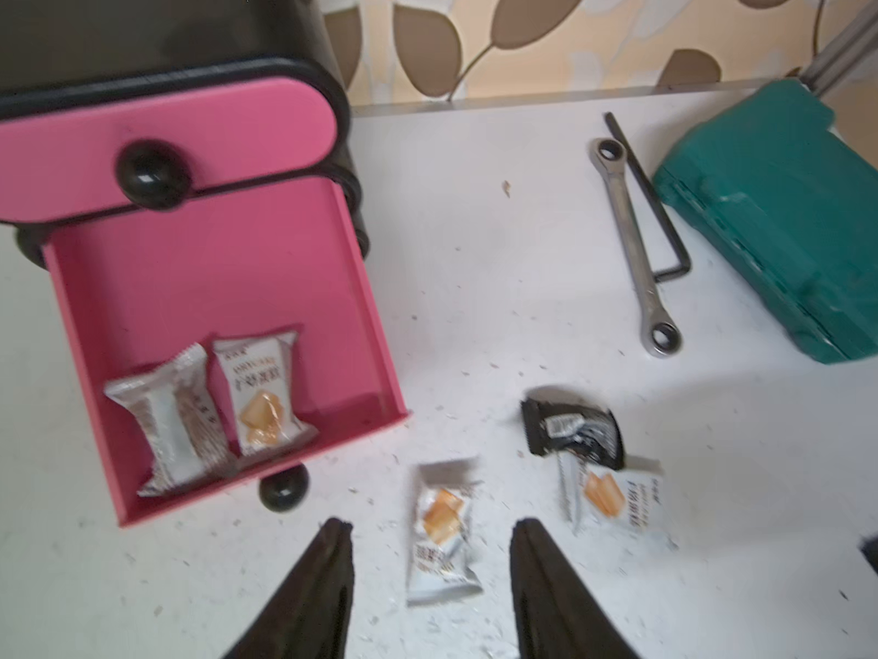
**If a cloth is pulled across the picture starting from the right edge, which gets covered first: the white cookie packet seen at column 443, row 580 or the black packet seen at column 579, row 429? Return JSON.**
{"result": "the black packet"}

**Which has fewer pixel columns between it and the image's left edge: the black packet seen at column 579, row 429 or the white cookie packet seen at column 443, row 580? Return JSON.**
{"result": "the white cookie packet"}

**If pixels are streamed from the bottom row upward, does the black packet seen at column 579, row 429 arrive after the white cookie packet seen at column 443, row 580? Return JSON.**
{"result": "yes"}

